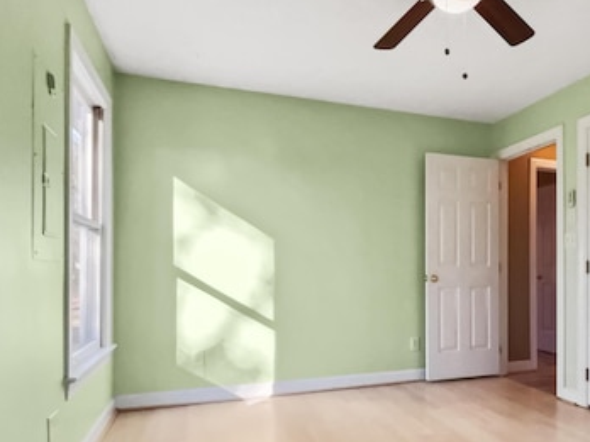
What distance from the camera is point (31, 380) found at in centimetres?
180

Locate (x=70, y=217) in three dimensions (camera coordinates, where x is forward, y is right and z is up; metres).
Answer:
(2.37, -1.06, -0.02)

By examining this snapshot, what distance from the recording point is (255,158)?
12.2 feet

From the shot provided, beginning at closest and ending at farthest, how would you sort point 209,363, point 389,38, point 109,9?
1. point 389,38
2. point 109,9
3. point 209,363

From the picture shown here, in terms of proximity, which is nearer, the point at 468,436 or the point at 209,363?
the point at 468,436

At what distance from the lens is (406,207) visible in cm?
393

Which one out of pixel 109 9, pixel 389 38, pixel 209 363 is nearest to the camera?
pixel 389 38

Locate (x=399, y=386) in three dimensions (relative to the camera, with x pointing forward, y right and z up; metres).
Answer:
(3.55, 0.95, -1.49)

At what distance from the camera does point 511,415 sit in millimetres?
2642

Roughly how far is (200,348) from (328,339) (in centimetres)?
103

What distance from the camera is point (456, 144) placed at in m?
4.13

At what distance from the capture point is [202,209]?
361 cm

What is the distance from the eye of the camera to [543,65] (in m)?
2.92

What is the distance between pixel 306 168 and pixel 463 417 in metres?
2.37

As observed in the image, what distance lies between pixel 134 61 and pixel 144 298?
1.69m

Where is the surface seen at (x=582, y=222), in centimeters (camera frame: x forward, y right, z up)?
(292, 218, -1)

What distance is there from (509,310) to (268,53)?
3.31 meters

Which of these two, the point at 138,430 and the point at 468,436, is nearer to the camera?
the point at 468,436

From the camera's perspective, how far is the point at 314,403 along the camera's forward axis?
10.5 feet

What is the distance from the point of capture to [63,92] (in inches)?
94.3

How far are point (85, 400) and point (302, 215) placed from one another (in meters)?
2.03

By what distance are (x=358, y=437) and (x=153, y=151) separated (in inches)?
102

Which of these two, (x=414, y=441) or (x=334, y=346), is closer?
(x=414, y=441)
